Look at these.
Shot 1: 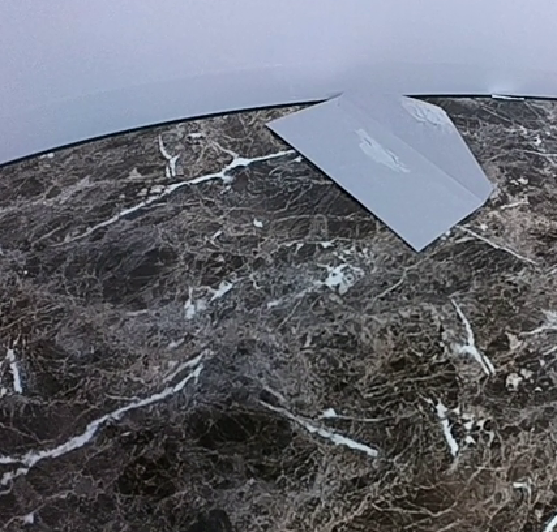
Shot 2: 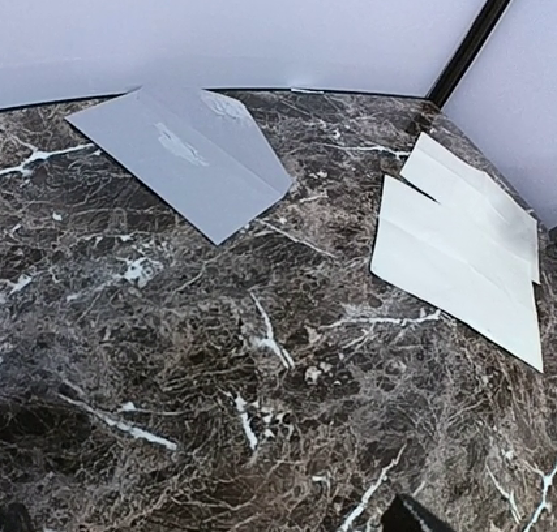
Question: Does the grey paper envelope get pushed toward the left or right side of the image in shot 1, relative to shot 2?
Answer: Right

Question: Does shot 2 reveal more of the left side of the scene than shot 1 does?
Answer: No

